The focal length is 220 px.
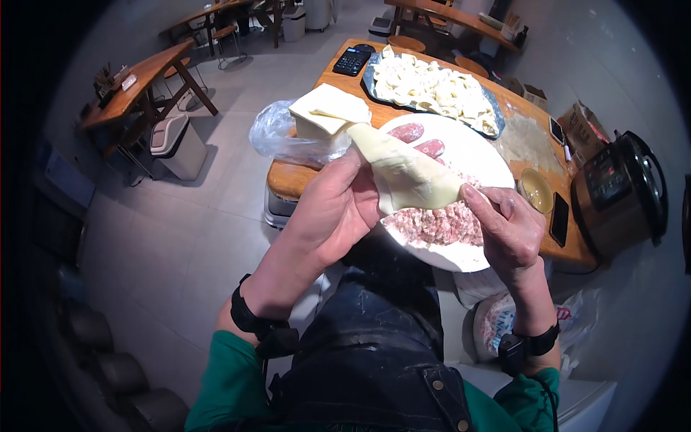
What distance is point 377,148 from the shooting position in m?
0.149

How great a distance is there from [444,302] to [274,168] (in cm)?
104.9

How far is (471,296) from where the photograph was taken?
98.7 centimetres

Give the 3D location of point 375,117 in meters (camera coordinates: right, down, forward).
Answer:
(0.026, -0.246, 0.464)

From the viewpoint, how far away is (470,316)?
3.358ft

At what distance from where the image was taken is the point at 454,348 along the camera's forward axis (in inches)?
39.39

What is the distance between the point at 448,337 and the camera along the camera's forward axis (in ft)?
3.386

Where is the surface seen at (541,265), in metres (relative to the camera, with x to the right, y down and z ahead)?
(0.207, 0.047, 0.194)

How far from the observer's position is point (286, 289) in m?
0.199

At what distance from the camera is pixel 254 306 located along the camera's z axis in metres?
0.206

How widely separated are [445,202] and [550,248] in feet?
1.605

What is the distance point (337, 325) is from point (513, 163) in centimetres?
58.9

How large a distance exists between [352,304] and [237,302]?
0.284m

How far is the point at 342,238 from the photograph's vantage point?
189mm

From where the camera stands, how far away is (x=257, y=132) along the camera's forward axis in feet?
1.343

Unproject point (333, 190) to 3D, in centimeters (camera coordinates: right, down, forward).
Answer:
(-2.2, -2.4, 15.5)
